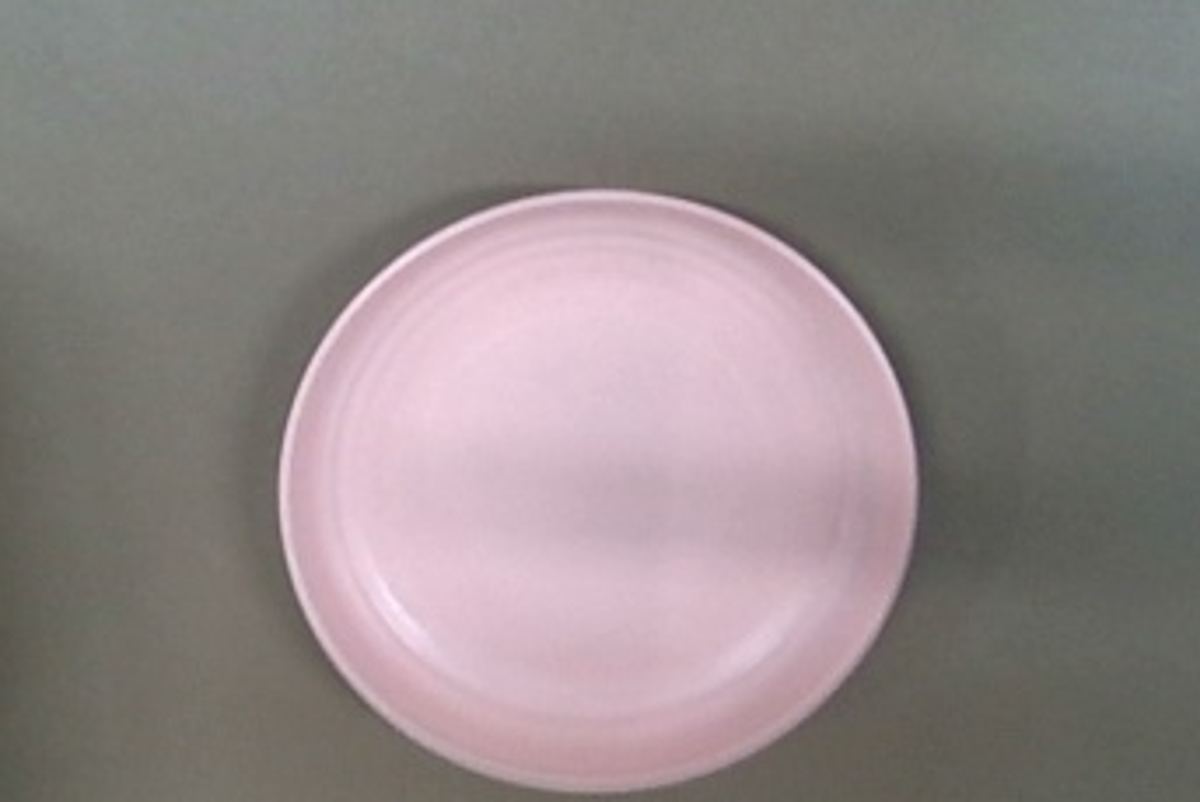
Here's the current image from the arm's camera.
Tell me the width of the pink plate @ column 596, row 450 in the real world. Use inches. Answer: 7.9 inches.
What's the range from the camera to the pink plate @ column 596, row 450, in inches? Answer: 17.4 inches.
